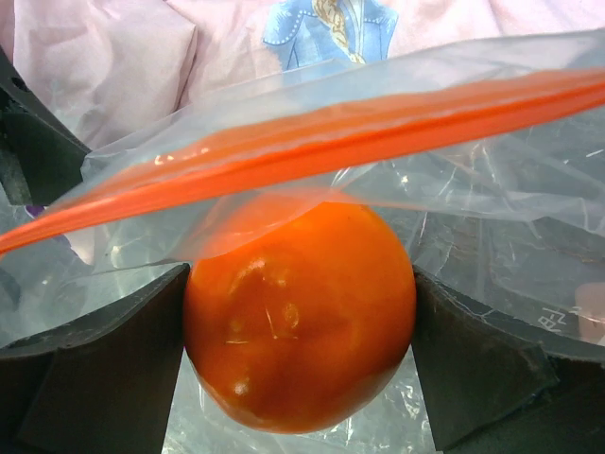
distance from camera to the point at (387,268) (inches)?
~4.4 in
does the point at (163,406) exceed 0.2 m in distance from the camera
No
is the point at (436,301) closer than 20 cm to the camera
Yes
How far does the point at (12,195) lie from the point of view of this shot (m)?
~0.201 m
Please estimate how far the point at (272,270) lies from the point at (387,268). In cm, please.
~3.5 cm
